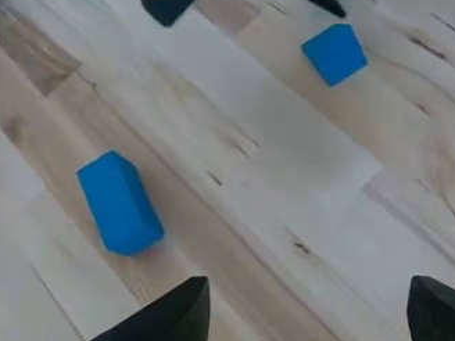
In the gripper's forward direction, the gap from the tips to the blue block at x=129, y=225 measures 0.167 m.
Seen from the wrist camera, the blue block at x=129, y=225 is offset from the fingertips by 0.098 m left.
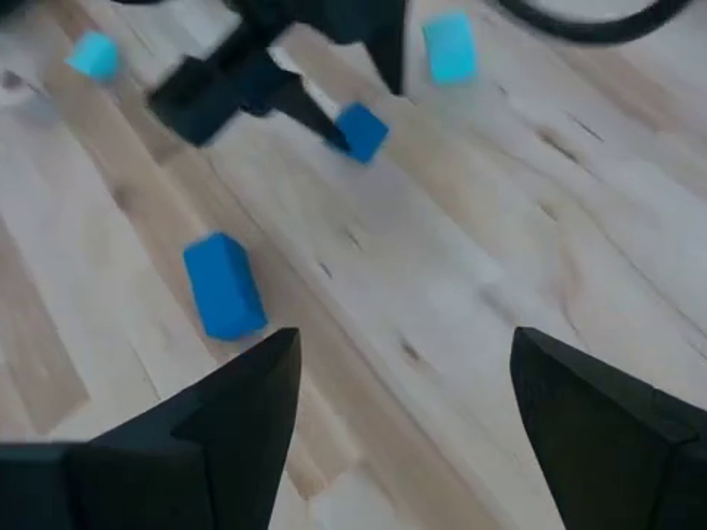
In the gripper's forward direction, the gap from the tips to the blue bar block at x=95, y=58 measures 0.336 m.
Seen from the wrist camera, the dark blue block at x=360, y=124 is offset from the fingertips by 0.014 m left.
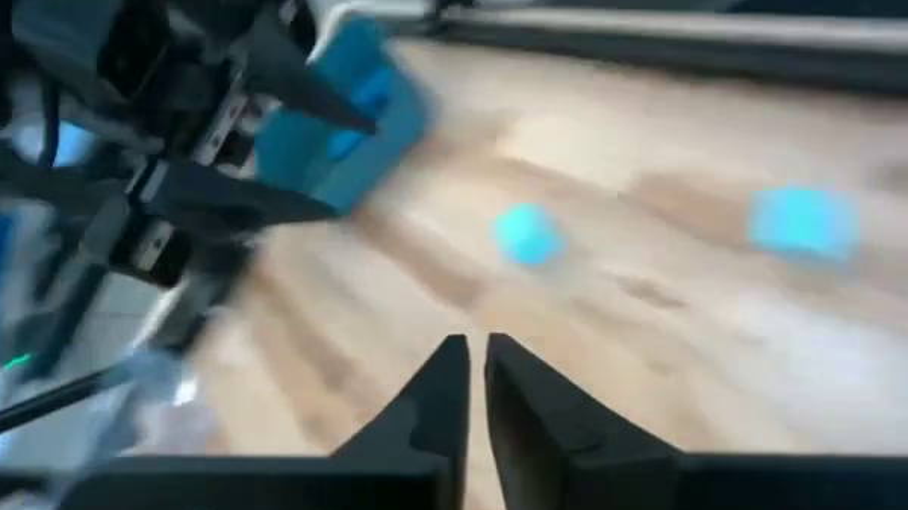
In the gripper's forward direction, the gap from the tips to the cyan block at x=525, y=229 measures 0.236 m.
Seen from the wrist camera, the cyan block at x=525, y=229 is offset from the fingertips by 0.056 m right.
